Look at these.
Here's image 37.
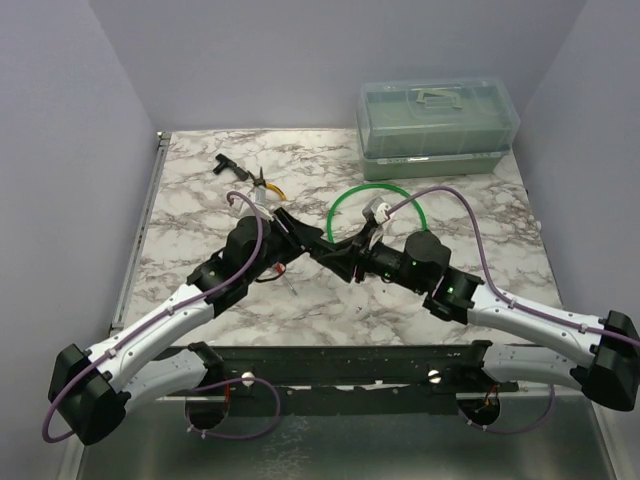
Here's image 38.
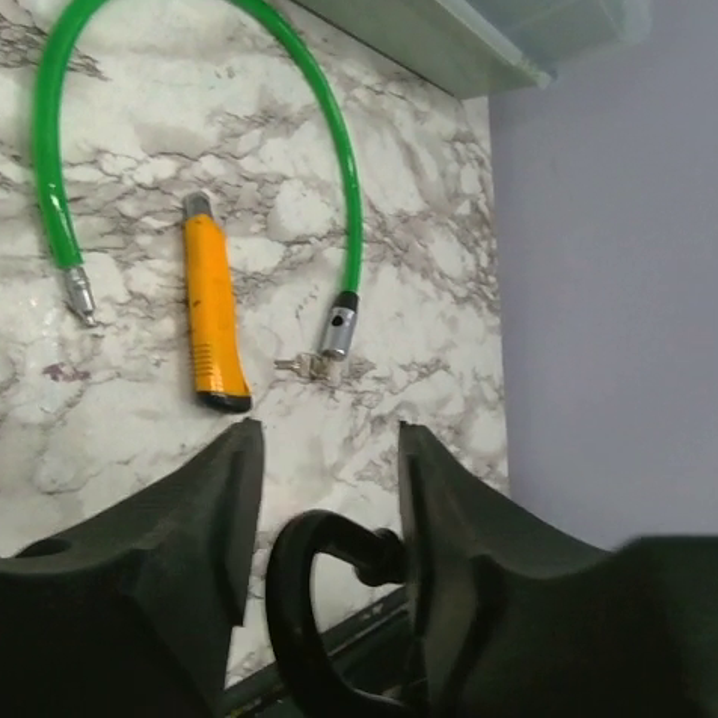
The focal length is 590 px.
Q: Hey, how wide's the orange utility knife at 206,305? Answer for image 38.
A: 31 mm.
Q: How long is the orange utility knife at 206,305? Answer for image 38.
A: 138 mm.
